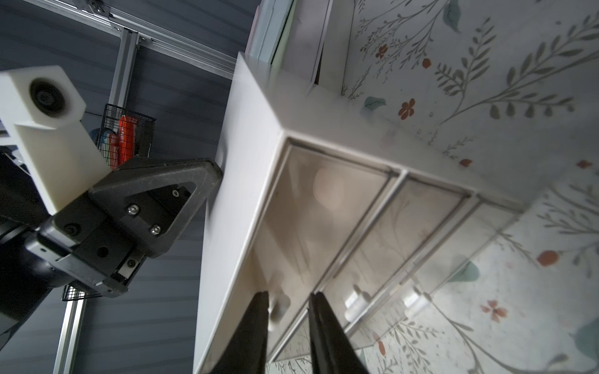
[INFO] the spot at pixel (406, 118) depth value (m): 0.19
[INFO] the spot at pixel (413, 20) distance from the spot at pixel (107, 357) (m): 0.91
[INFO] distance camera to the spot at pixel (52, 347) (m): 0.51
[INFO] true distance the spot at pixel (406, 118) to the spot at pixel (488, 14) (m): 0.08
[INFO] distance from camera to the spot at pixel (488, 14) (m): 0.14
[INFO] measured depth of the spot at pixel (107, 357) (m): 0.56
